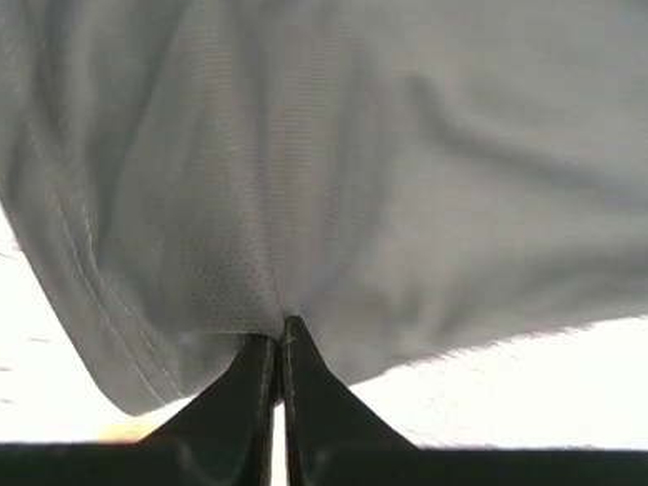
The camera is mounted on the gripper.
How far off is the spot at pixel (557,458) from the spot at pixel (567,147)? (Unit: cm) Roughly 18.9 centimetres.
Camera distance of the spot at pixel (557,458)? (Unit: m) Roughly 0.034 metres.
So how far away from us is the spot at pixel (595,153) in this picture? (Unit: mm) Roughly 209 millimetres.
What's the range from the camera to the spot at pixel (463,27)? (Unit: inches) Roughly 7.3 inches.
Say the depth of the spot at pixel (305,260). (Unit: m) Roughly 0.213 metres.
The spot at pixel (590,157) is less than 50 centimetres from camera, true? Yes.
